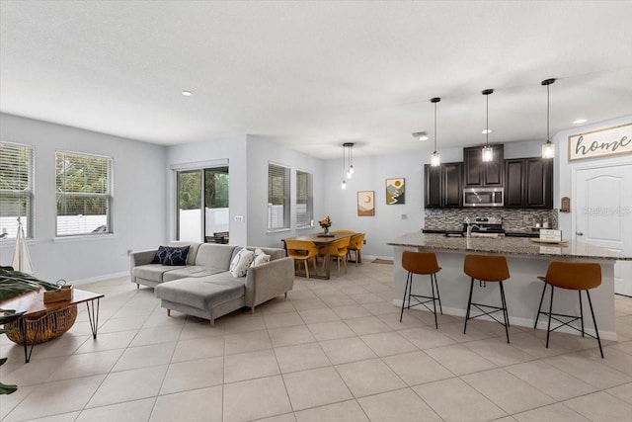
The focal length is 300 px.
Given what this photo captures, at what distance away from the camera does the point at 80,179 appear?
531 cm

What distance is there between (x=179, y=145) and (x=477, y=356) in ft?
21.2

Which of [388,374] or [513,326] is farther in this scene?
[513,326]

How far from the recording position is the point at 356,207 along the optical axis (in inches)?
323

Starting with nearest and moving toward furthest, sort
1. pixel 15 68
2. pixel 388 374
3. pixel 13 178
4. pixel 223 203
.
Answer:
pixel 388 374
pixel 15 68
pixel 13 178
pixel 223 203

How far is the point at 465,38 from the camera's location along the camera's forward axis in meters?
2.43

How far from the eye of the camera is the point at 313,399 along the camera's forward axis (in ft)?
7.13

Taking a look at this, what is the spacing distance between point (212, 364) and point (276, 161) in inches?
184

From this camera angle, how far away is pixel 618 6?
2061 mm

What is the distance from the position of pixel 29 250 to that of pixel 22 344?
7.58 feet

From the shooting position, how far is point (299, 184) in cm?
767

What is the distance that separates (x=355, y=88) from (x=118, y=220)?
16.9 feet

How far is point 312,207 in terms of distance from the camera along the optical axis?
8.16 metres

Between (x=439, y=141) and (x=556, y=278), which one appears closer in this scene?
(x=556, y=278)

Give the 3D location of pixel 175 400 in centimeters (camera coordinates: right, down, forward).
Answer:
(-102, 138, 216)

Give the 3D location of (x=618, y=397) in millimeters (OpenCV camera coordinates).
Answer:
(2224, 1371, 2184)

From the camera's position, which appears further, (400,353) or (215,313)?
(215,313)

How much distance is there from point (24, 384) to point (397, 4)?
4012 millimetres

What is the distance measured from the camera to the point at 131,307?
13.5 ft

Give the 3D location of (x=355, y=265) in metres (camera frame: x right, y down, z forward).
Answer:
(0.94, 1.28, 7.02)

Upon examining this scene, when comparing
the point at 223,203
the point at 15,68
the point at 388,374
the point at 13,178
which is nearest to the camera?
the point at 388,374

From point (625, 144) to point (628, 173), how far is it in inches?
17.3

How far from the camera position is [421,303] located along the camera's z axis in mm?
4035
